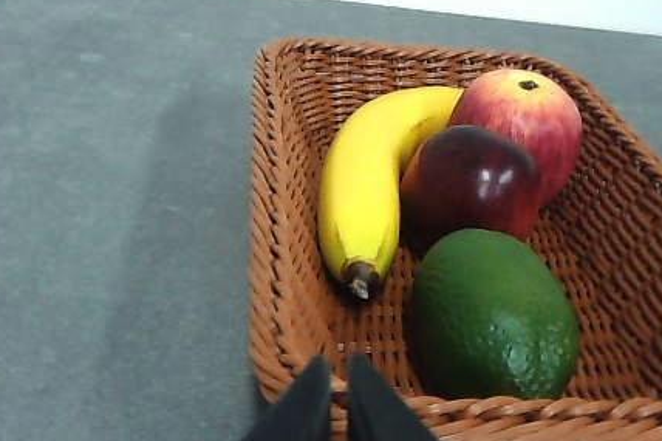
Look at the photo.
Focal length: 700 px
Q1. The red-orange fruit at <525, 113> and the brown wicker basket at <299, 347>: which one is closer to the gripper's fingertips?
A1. the brown wicker basket

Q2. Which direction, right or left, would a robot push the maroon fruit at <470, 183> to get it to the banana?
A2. left

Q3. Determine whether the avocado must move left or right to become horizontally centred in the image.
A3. left

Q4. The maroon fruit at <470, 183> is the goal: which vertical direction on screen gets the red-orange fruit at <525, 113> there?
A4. down

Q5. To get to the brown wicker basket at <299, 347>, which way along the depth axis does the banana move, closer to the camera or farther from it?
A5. closer

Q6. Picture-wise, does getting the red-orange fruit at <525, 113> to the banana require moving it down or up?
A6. down

